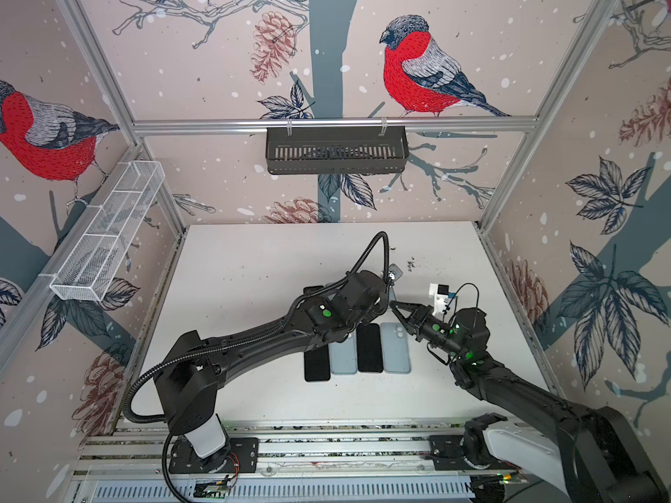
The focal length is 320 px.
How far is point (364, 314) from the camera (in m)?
0.640
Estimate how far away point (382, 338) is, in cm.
94.0
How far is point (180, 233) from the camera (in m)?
1.285
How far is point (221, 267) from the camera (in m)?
1.129
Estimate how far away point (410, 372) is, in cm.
86.9
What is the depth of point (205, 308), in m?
1.009
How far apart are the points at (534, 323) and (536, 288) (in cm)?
11.6
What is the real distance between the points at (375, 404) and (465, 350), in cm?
29.8
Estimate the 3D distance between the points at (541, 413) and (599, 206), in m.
0.541
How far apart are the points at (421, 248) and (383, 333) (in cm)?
38.5
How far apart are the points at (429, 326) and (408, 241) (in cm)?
52.2
